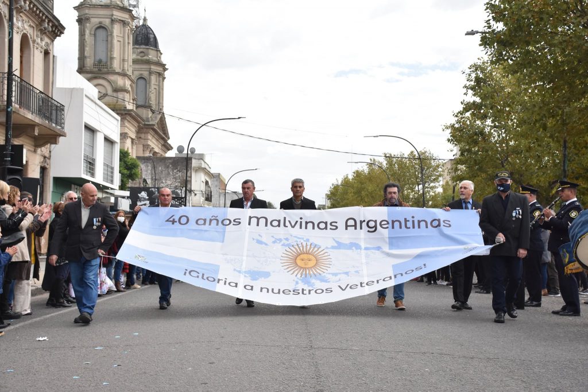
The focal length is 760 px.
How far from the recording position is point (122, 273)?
17.3 m

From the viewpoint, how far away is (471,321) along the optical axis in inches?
405

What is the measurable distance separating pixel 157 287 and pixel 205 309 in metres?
6.06

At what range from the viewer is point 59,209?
13.0m

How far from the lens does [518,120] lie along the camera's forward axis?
103 feet

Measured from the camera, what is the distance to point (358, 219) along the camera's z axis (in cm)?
1175

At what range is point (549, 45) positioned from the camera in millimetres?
17062

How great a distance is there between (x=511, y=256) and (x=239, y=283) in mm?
3828

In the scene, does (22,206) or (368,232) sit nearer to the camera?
(22,206)

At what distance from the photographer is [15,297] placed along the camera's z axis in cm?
1080

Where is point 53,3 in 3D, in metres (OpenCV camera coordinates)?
(-10.46, -8.38, 33.16)

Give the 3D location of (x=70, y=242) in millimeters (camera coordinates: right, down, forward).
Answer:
(-2954, 616, 10109)

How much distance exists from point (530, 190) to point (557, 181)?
1.47 ft

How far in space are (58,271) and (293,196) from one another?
159 inches

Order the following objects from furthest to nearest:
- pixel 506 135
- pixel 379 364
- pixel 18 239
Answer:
pixel 506 135, pixel 18 239, pixel 379 364

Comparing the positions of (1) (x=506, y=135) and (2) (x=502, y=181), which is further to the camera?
(1) (x=506, y=135)

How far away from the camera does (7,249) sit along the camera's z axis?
9.30 metres

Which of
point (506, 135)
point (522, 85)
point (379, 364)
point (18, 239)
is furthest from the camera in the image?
point (506, 135)

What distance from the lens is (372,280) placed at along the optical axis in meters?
11.1

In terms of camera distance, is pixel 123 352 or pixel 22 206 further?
pixel 22 206

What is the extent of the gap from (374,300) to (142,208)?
171 inches

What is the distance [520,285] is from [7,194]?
25.3ft

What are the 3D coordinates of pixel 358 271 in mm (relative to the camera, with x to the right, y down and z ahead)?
(941, 1105, 11219)
